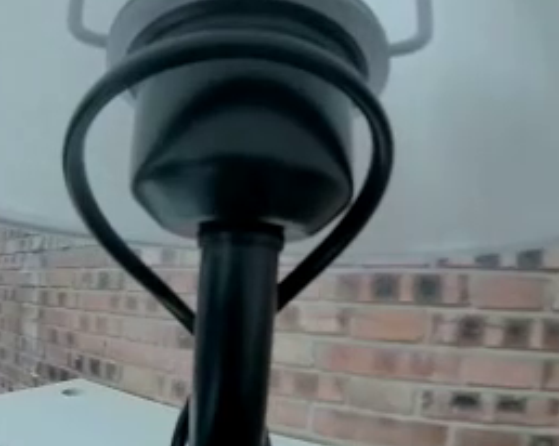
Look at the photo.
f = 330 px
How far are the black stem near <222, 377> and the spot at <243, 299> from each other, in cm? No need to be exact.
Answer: 2 cm
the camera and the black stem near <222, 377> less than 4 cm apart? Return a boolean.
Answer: False
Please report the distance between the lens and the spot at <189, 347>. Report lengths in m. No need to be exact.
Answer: 0.64 m
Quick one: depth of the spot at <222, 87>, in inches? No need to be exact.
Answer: 3 in
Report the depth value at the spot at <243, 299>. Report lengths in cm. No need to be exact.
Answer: 7 cm
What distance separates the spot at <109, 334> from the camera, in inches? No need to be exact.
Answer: 29 in
